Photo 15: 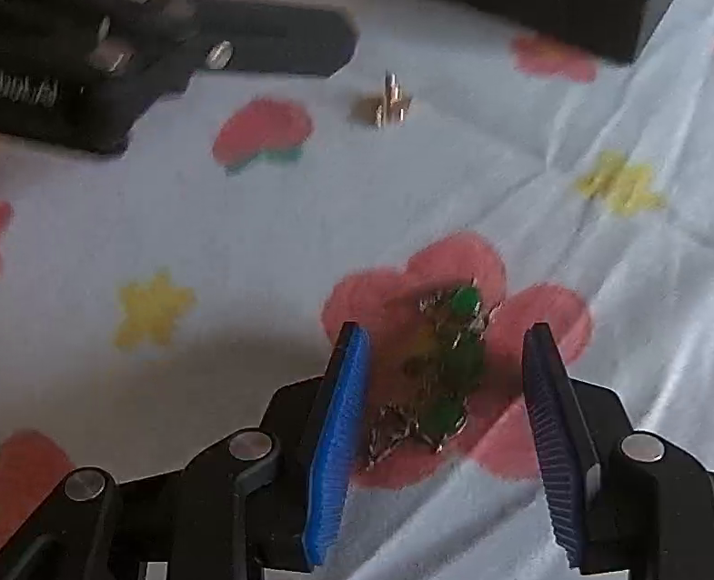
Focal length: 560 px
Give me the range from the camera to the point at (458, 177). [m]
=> 0.159
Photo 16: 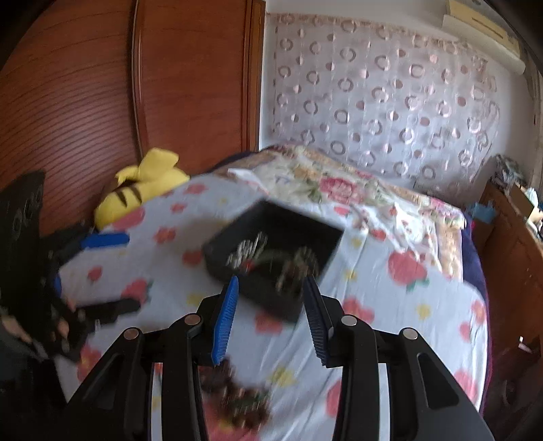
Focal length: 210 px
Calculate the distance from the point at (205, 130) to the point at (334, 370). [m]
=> 1.124
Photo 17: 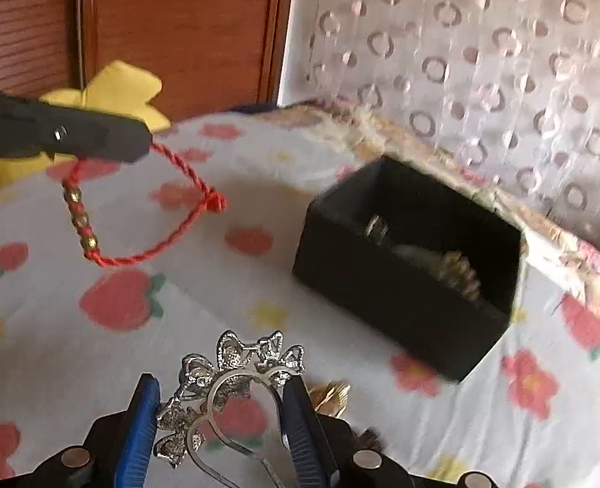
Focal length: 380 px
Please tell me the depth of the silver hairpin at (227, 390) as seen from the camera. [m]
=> 0.115
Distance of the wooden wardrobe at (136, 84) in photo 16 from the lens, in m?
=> 0.533
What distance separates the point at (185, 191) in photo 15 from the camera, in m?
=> 0.171
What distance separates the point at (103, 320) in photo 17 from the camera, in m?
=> 0.185
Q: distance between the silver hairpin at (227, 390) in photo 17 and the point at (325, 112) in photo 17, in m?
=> 1.288
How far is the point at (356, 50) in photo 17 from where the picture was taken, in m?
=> 1.951
